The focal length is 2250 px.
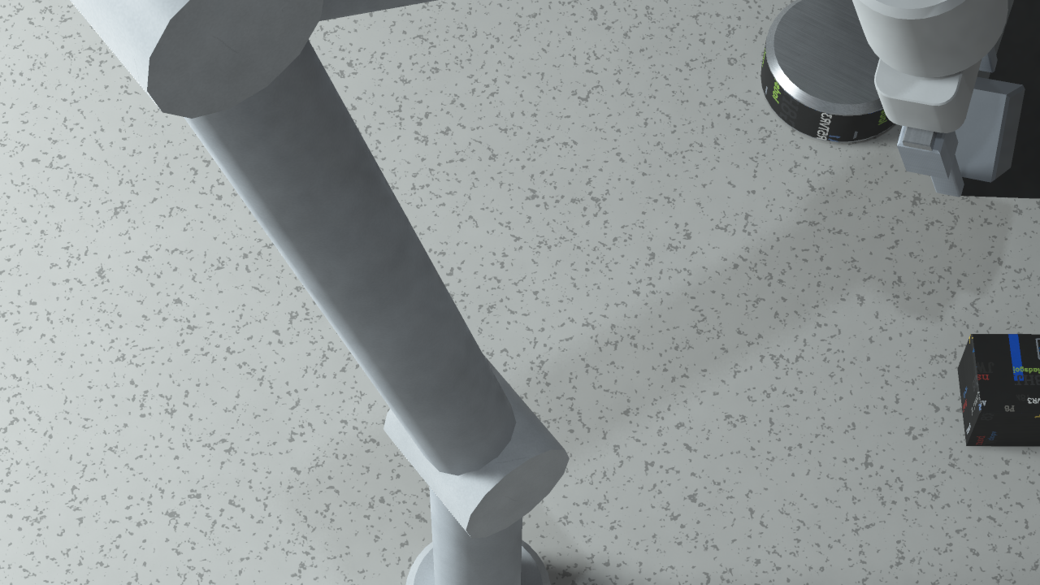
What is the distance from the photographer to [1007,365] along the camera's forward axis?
113.3cm

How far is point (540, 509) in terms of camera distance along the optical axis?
1133 mm

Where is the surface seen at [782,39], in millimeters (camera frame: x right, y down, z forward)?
(144, -140, 1239)

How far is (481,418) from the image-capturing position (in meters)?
0.868

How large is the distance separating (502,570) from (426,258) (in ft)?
0.920

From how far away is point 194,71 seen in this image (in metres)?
0.562

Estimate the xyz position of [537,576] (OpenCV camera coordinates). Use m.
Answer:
(0.008, 0.136, 1.077)

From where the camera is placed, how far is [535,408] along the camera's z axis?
1.162m

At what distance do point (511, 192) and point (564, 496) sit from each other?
184 mm

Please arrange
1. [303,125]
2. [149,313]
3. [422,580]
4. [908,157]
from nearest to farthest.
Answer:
1. [303,125]
2. [908,157]
3. [422,580]
4. [149,313]

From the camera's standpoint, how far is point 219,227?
47.84 inches

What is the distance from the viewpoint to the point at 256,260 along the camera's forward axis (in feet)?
3.953

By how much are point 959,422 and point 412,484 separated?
28.4 cm

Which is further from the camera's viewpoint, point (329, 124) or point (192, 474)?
point (192, 474)

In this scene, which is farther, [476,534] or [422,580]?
[422,580]

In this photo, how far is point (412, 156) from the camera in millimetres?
1240

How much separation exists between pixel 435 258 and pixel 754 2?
0.251m
